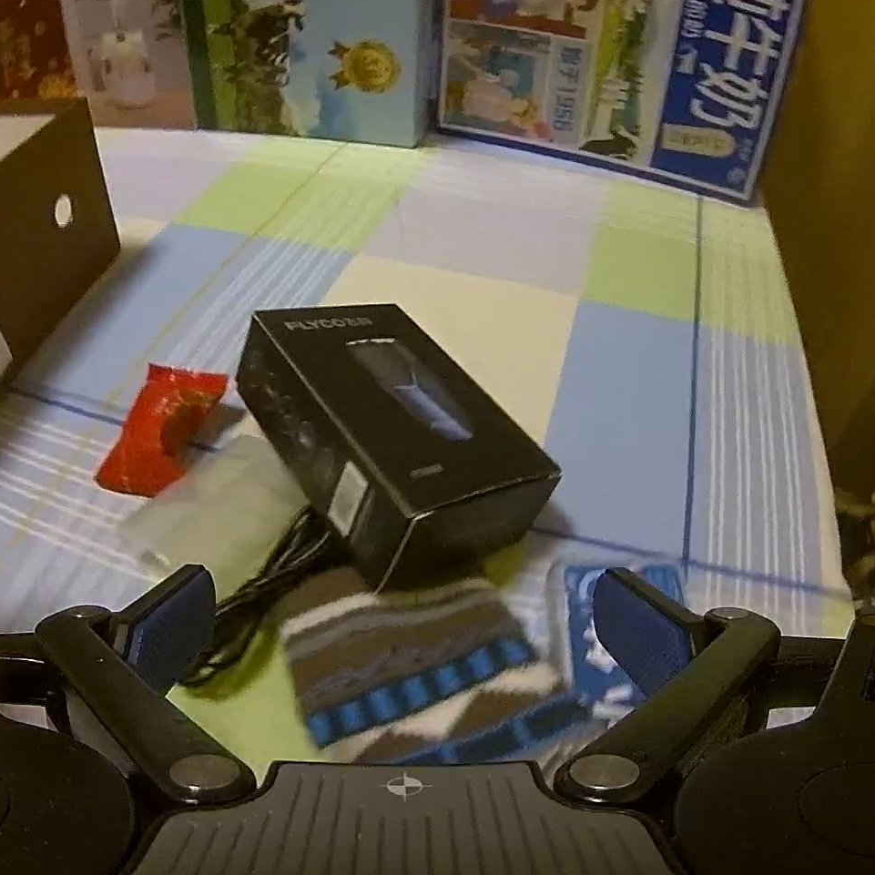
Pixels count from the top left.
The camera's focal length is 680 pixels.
1. Which direction, right or left, would a robot push the striped sock to get it to the red packet?
left
2. Getting the red packet to the tall black FLYCO shaver box near column 428, row 479 means moving it which way on screen, right or left?
right
3. To be placed on the red packet, does the striped sock have to go down or up in the frame?
up
4. which way does the striped sock move in the image to get to the tall black FLYCO shaver box near column 428, row 479, up or down?
up
